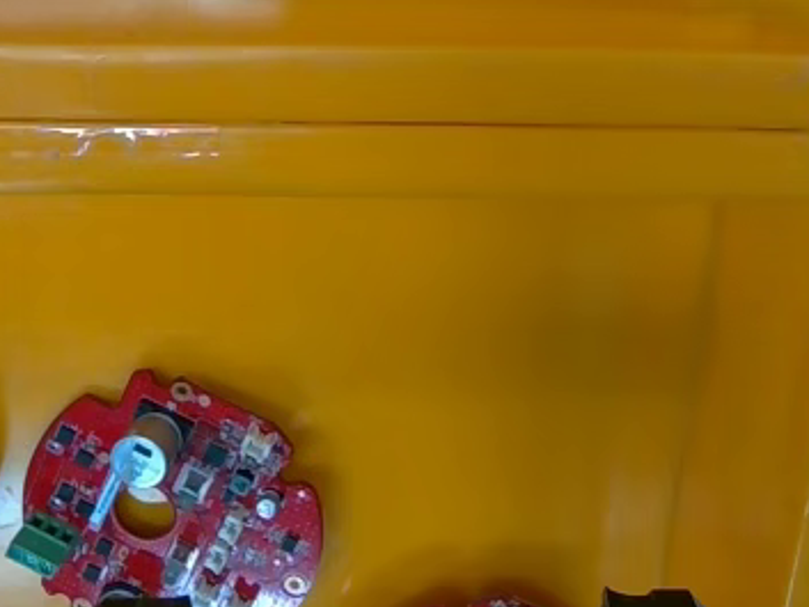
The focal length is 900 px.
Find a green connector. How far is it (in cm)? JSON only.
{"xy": [42, 544], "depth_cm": 26.2}
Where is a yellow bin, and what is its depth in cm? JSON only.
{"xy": [553, 369], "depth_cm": 26.8}
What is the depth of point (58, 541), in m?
0.27
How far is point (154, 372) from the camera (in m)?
0.26
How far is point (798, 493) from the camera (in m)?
0.21
